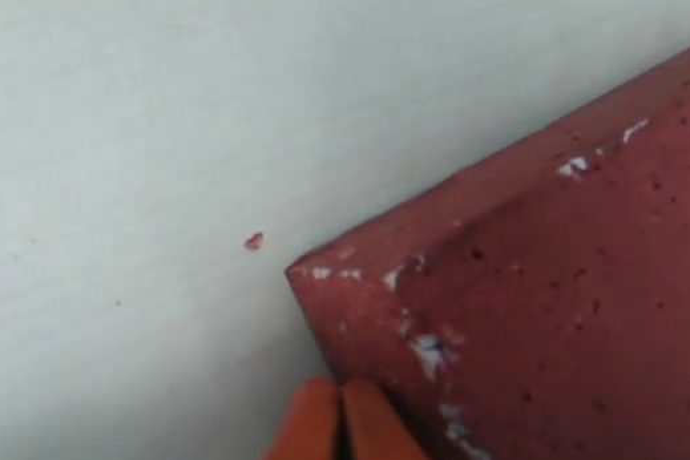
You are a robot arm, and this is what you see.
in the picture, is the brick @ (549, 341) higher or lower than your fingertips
Higher
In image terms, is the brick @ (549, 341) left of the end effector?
No
